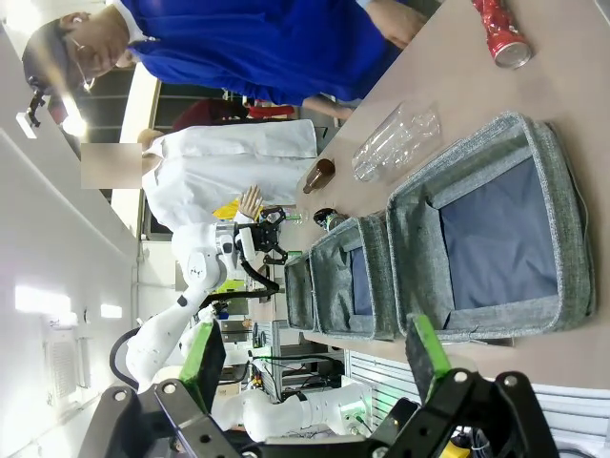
- How far does the camera sit from the point at (96, 256)? Use a full sentence.
- Measured from the camera, the point at (96, 256) is 12.0 feet away.
- Would you say the red can at pixel (500, 33) or the Can basket at pixel (564, 218) is farther from the camera? Use a full sentence.
- Out of the red can at pixel (500, 33) and the Can basket at pixel (564, 218), the one further from the camera is the red can.
- How far off is the point at (222, 231) from whoever took this picture? Use a full sentence.
- Seen from the camera, the point at (222, 231) lies at a depth of 2.7 feet.
- I want to know how far the point at (516, 310) is from the camera. Use a full sentence.
- The distance from the camera to the point at (516, 310) is 1.2 feet.
